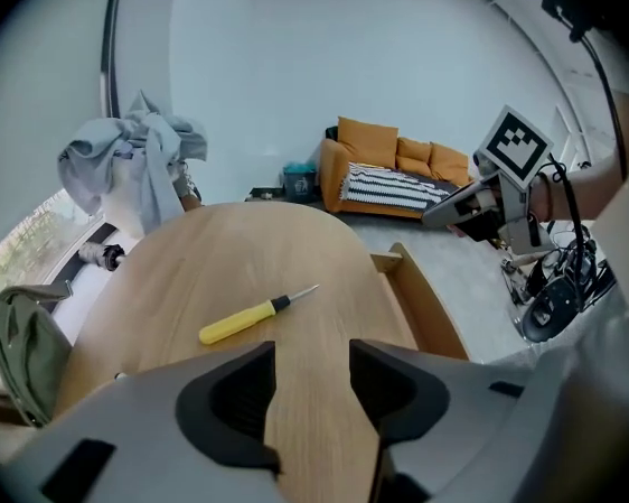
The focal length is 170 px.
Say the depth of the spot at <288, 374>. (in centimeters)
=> 15.0 centimeters.
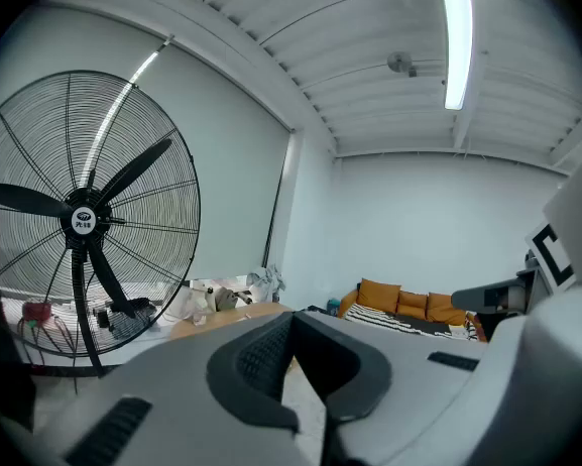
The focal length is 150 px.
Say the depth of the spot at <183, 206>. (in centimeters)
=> 50.3 centimeters.
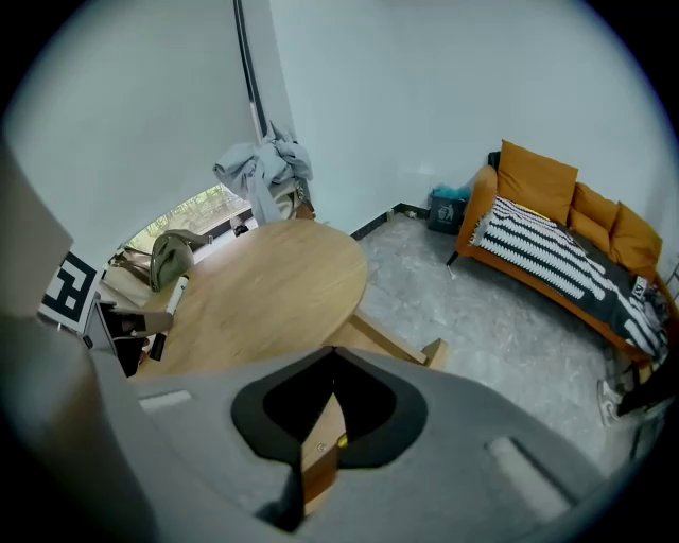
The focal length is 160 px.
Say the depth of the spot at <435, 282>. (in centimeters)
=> 79.7 centimeters.
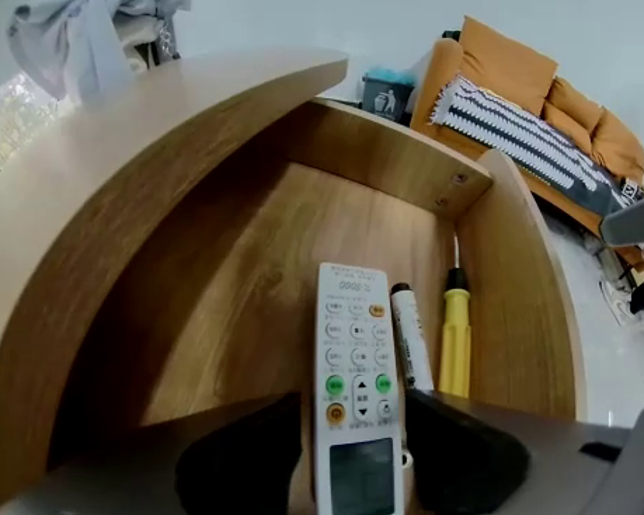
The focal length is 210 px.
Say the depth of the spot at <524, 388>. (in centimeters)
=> 6.3 centimeters.
